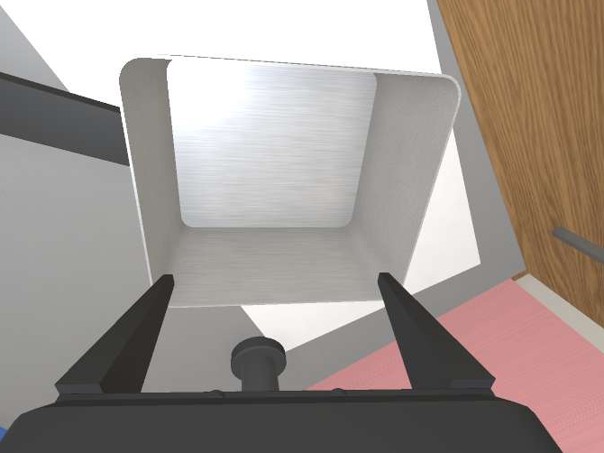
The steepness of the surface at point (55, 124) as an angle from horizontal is 0°.
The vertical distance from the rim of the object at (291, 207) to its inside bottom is 14.3cm.
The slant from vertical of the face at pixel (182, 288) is 0°.
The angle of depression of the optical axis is 60°.
